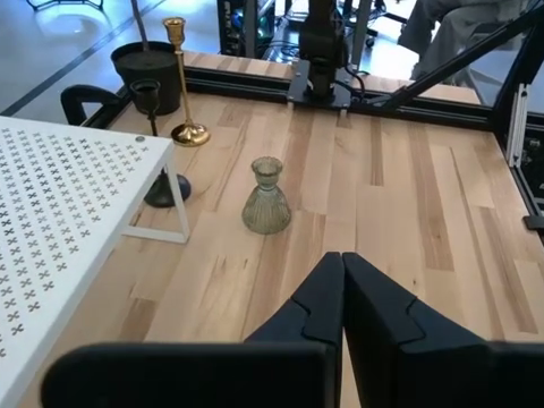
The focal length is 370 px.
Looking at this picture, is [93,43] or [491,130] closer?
[491,130]

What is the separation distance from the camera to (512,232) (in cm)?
53.5

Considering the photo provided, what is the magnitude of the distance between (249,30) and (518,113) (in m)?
1.879

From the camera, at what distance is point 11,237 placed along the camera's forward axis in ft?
1.018

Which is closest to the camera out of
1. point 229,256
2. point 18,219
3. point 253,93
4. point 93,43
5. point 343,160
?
point 18,219

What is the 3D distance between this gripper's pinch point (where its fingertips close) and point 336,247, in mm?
414

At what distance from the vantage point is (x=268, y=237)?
52.8 cm

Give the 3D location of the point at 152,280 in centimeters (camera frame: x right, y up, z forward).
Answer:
(-14.8, -9.6, 47.6)

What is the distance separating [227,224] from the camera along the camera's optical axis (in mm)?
544

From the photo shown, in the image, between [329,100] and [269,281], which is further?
[329,100]

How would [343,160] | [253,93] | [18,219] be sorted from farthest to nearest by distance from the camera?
[253,93] → [343,160] → [18,219]

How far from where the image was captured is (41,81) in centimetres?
262.2

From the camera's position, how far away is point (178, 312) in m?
0.443

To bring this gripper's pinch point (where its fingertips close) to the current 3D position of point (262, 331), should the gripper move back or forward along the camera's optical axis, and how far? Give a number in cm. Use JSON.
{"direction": "back", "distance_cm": 4.5}

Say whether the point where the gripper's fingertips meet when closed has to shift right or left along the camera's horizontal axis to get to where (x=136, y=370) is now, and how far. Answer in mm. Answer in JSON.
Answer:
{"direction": "left", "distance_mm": 34}

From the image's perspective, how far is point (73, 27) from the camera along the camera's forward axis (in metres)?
3.325

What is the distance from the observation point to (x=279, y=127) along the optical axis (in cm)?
73.5

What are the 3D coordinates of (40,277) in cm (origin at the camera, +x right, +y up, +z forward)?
(-17.0, -5.4, 28.7)

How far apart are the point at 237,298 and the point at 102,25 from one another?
3667mm

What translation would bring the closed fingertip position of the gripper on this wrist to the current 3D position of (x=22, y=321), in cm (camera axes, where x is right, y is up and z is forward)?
(-19.3, -6.1, 16.1)

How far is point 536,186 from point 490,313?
0.535 meters

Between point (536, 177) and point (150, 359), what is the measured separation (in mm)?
979

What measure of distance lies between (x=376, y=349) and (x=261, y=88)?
2.649ft

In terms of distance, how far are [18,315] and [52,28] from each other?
12.377ft

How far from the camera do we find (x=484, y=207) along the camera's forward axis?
0.575m

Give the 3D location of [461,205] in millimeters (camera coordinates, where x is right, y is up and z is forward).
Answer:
(315, -3, 579)

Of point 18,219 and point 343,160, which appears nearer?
point 18,219
